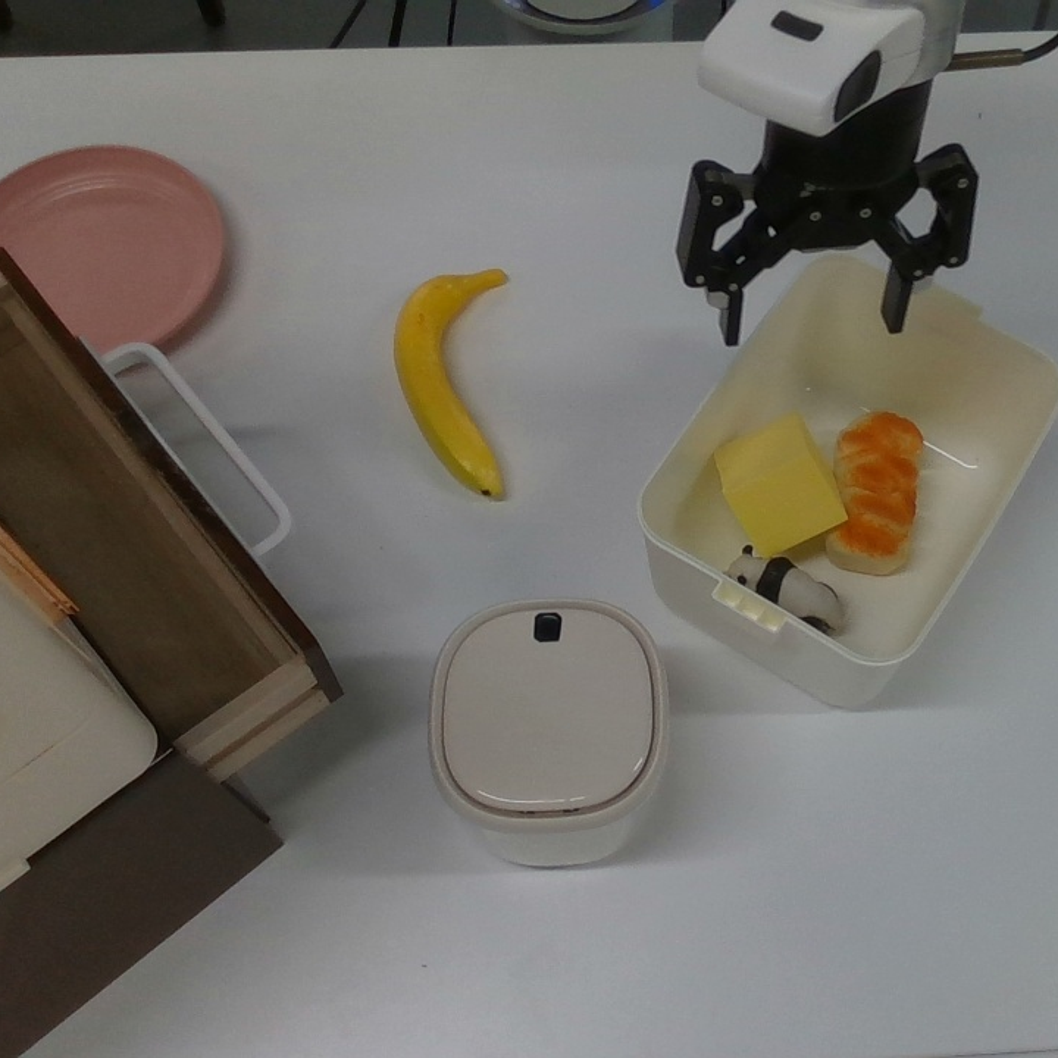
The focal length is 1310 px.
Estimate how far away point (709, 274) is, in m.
0.665
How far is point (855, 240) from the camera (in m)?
0.668
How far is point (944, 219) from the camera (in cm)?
67.0
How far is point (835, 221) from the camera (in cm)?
65.6
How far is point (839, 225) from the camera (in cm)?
65.8
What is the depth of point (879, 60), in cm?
54.1
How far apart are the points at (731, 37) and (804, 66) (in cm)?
3.6
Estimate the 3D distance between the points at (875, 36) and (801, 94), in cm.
4.0
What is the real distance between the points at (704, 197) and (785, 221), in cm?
4.4
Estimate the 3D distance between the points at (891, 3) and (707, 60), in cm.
7.8
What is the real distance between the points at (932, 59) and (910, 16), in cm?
3.4
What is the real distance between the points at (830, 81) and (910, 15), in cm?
4.9
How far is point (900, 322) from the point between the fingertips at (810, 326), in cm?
4.9
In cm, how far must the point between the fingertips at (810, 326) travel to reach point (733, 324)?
5.0
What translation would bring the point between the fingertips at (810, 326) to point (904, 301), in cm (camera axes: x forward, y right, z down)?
-1.6, 4.9, -1.1
